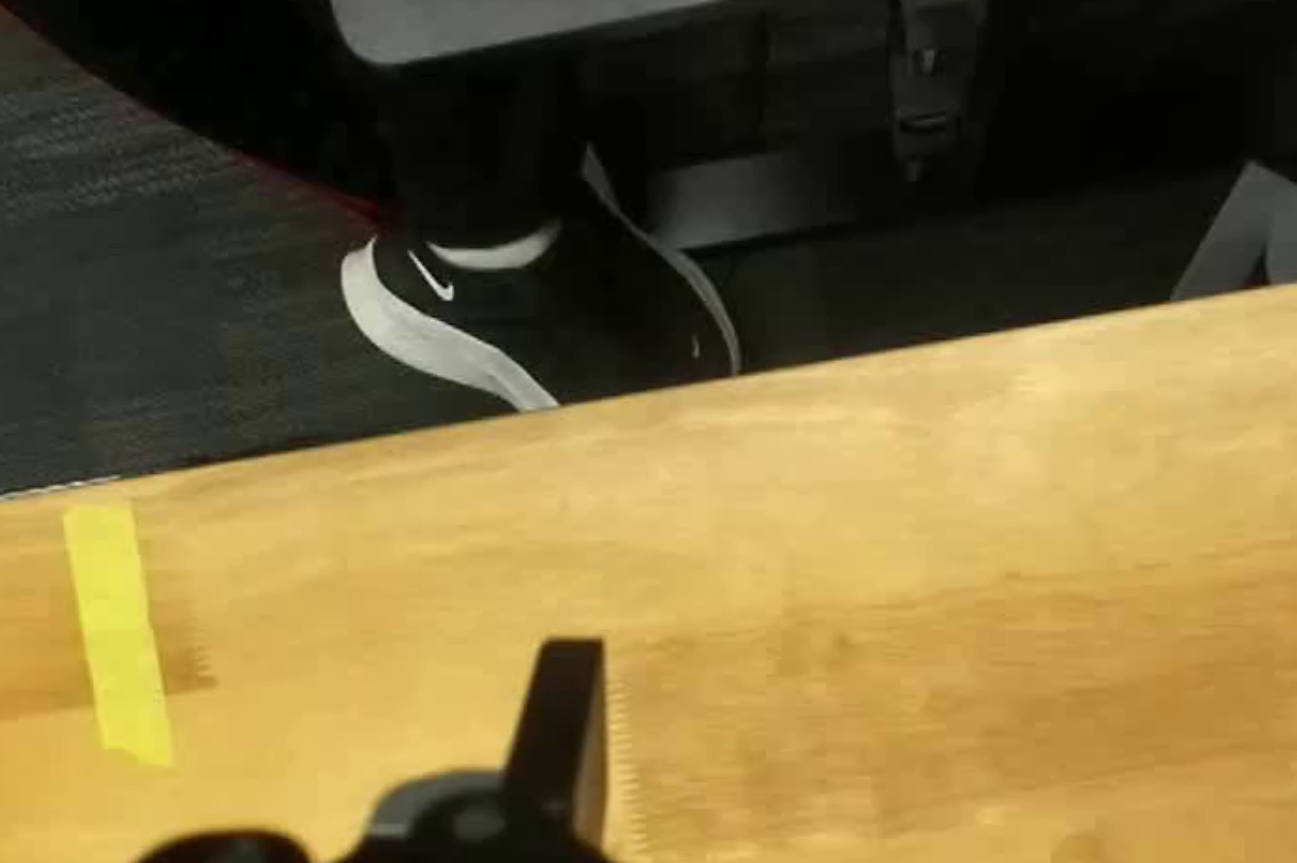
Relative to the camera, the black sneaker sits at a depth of 104.0 centimetres.
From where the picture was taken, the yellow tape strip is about 45.6 centimetres away.
